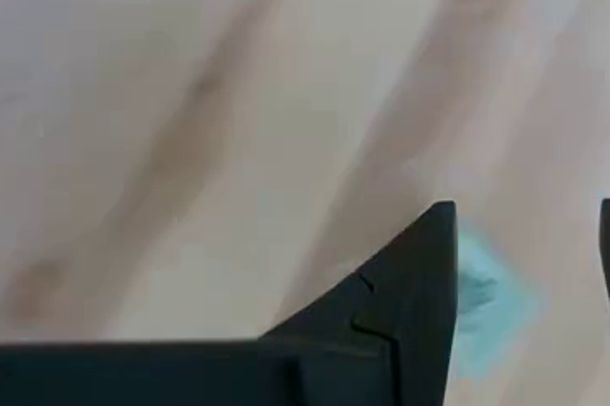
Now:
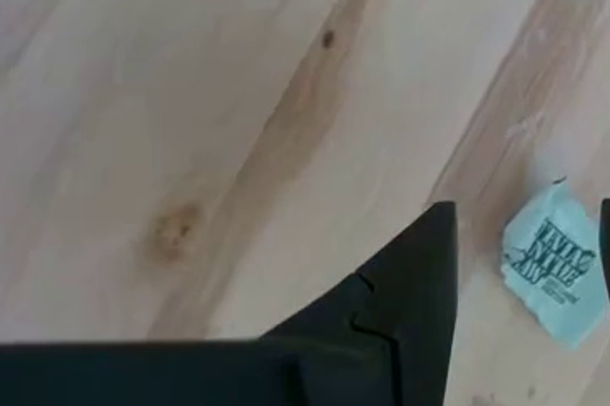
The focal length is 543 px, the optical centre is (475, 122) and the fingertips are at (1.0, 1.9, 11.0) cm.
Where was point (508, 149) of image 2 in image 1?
[400, 183]
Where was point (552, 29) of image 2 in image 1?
[437, 69]
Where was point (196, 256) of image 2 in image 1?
[58, 313]
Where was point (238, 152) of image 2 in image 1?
[104, 204]
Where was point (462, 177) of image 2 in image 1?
[349, 214]
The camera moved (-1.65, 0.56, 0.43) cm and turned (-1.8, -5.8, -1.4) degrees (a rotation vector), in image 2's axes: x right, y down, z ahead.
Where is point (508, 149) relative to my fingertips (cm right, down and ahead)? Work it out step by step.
In image 1: (400, 183)
Lens distortion: small
Corrected for the turn = (400, 183) rotated by (1.8, 5.8, 1.4) degrees = (454, 164)
Parallax in x = 454 - 508 = -54 px
Pixels from centre = 454 - 475 = -21 px
Depth = (focal length * move right - pixels from centre * move ahead) / parallax = (543 * (-1.65) - (-21) * 0.43) / (-54) = (-895.95 - (-9.03)) / (-54) = -886.92 / (-54) = 16.4 cm
Right of the camera = (x - centre x) * depth / focal length = (508 - 475) * 16.4 / 543 = 1.0 cm
Down from the camera = (y - centre y) * depth / focal length = (149 - 122) * 16.4 / 543 = 0.8 cm
Offset = (right, down, depth) - fingertips = (1.0, 0.8, 16.4) - (1.0, 1.9, 11.0) = (0.0, -1.1, 5.4) cm
Between the fingers? no
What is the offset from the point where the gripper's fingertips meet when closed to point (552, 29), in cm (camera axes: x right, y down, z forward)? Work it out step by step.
In image 1: (437, 69)
Lens distortion: small
Corrected for the turn = (437, 69) rotated by (1.8, 5.8, 1.4) degrees = (494, 52)
Parallax in x = 494 - 552 = -58 px
Pixels from centre = 494 - 475 = 19 px
Depth = (focal length * move right - pixels from centre * move ahead) / parallax = (543 * (-1.65) - 19 * 0.43) / (-58) = (-895.95 - 8.17) / (-58) = -904.12 / (-58) = 15.6 cm
Right of the camera = (x - centre x) * depth / focal length = (552 - 475) * 15.6 / 543 = 2.2 cm
Down from the camera = (y - centre y) * depth / focal length = (29 - 122) * 15.6 / 543 = -2.7 cm
Offset = (right, down, depth) - fingertips = (2.2, -2.7, 15.6) - (1.0, 1.9, 11.0) = (1.2, -4.6, 4.6) cm
Between the fingers? no
